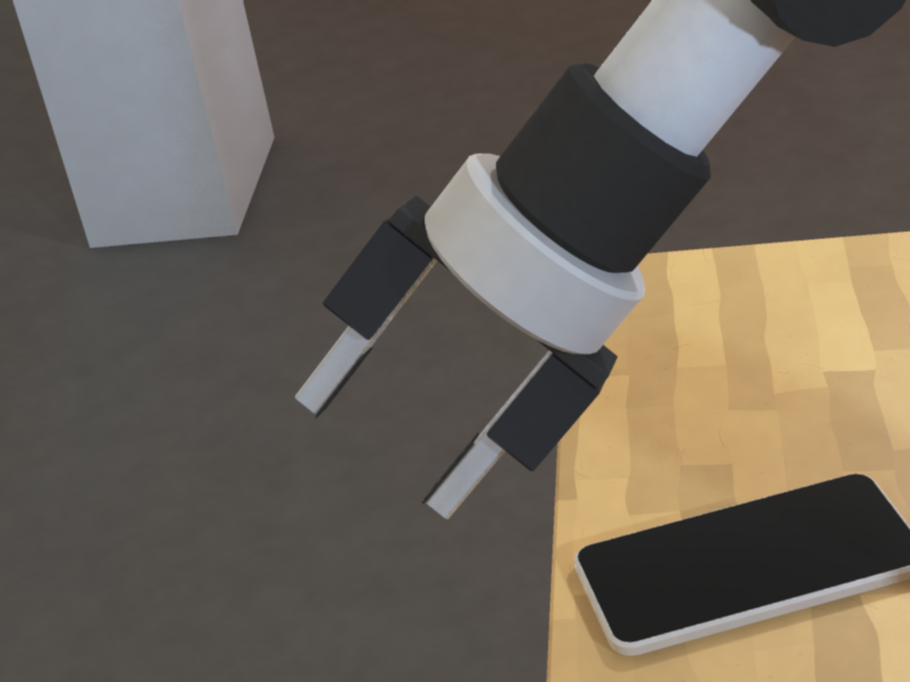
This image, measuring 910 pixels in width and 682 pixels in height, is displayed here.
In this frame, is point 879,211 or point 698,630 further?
point 879,211

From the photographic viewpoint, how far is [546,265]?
489mm

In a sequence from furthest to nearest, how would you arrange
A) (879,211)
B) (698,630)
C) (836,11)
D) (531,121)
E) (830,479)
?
(879,211) > (830,479) > (698,630) > (531,121) > (836,11)

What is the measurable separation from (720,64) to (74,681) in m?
1.538

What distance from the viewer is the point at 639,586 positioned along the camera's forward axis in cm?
77.2

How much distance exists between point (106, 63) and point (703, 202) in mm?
954

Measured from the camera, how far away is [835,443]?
0.852m

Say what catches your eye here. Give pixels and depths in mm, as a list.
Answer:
- phone (745, 563): 774 mm

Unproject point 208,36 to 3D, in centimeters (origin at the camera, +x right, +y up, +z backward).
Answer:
(-39.4, 48.6, -260.3)

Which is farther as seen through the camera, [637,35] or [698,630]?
[698,630]

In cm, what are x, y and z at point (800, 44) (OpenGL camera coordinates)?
(63.1, 54.2, -298.1)

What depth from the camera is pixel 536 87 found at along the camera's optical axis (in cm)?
299.6

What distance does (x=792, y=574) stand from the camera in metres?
0.764

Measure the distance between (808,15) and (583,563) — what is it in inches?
15.22

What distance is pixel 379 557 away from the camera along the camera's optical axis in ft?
6.412

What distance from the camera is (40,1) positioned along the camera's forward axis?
2.478 metres

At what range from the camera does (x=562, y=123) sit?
491mm

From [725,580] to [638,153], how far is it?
339mm
